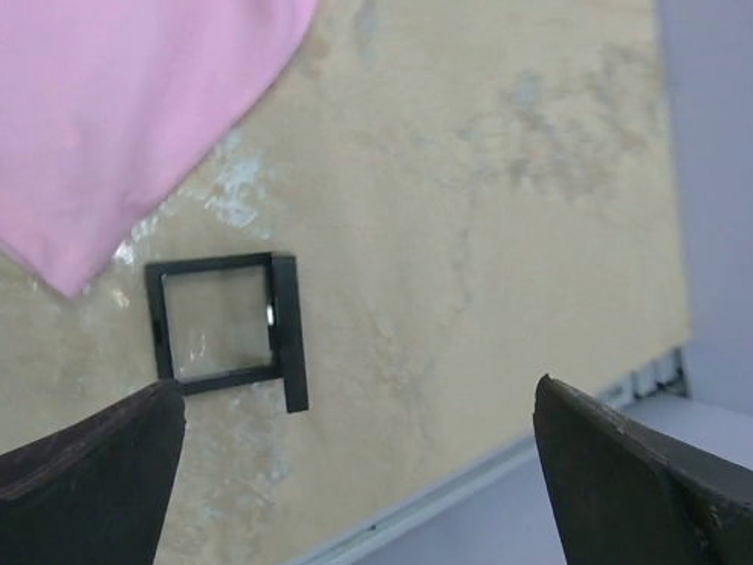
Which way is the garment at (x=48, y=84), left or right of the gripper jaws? left
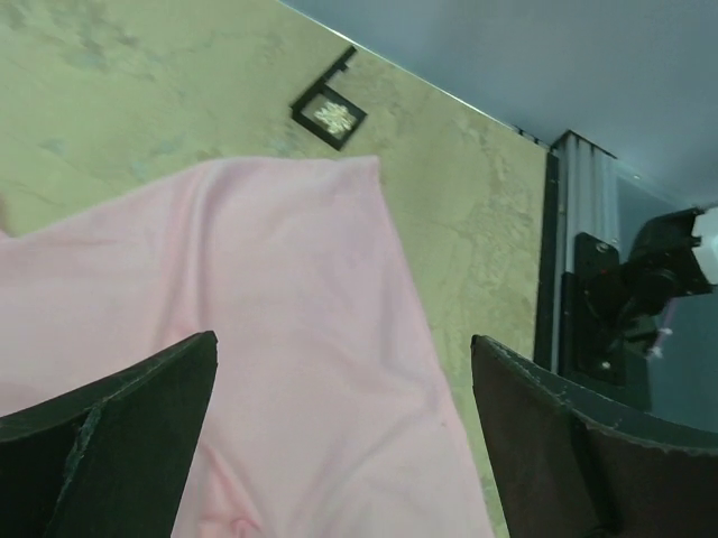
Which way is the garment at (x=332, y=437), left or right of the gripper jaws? left
